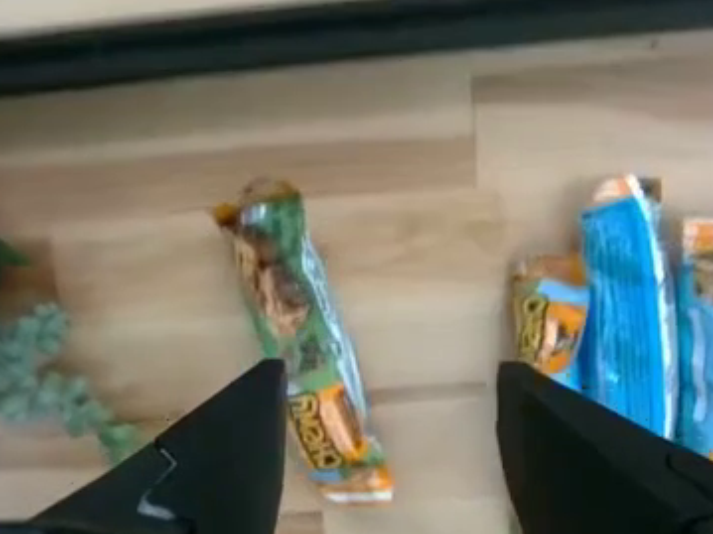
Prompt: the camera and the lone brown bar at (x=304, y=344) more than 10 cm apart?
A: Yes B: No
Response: A

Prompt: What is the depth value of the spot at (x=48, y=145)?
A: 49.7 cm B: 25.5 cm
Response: B

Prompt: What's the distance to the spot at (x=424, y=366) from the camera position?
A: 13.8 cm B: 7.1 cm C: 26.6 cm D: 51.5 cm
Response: C

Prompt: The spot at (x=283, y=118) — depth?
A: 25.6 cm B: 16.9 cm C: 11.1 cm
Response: A

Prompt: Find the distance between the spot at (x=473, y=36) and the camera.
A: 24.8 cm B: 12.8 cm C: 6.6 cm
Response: A

